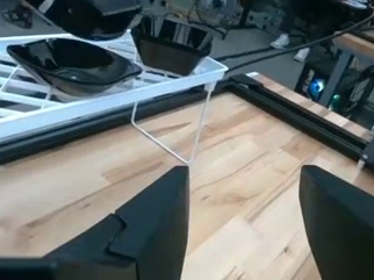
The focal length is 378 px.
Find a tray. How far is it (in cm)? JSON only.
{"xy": [77, 64], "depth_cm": 35.5}
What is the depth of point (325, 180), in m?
0.094
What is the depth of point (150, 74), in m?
0.426
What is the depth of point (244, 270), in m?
0.412
